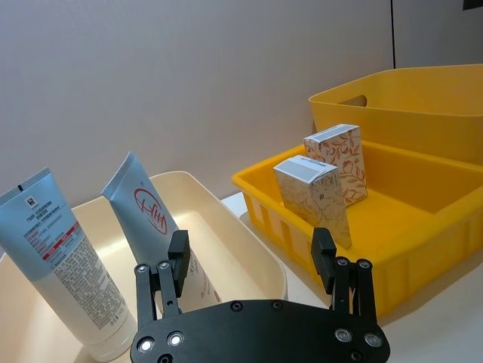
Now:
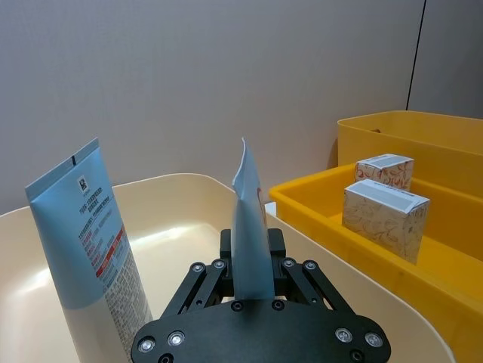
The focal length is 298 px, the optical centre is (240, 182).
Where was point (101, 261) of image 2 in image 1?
[47, 249]
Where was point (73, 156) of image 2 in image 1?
[20, 185]
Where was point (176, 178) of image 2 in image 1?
[163, 177]
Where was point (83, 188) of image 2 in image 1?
[31, 204]
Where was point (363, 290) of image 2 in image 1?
[262, 253]
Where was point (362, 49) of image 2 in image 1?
[323, 22]
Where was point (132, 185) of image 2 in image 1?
hidden
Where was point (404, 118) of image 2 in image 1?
[389, 78]
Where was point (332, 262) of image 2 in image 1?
[246, 233]
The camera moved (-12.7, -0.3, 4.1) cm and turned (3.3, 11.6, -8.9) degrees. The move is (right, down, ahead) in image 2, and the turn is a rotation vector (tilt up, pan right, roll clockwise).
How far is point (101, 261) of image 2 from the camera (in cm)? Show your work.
In image 1: (47, 249)
Lens distortion: small
Without the rotation = (47, 249) rotated by (-3.3, -11.6, 8.9) degrees = (-69, 239)
Disparity in x = -69 - 101 = -170 px
Pixels from centre = -69 - 240 = -309 px
Depth = (focal length * move right - pixels from centre * move ahead) / disparity = (298 * (-12.7) - (-309) * 4.1) / (-170) = (-3784.6 - (-1266.9)) / (-170) = -2517.7 / (-170) = 14.8 cm
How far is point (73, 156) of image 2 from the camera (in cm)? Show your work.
In image 1: (20, 185)
Lens distortion: small
Without the rotation = (20, 185) rotated by (-3.3, -11.6, 8.9) degrees = (-89, 158)
Disparity in x = -89 - 73 = -162 px
Pixels from centre = -89 - 240 = -329 px
Depth = (focal length * move right - pixels from centre * move ahead) / disparity = (298 * (-12.7) - (-329) * 4.1) / (-162) = (-3784.6 - (-1348.9)) / (-162) = -2435.7 / (-162) = 15.0 cm
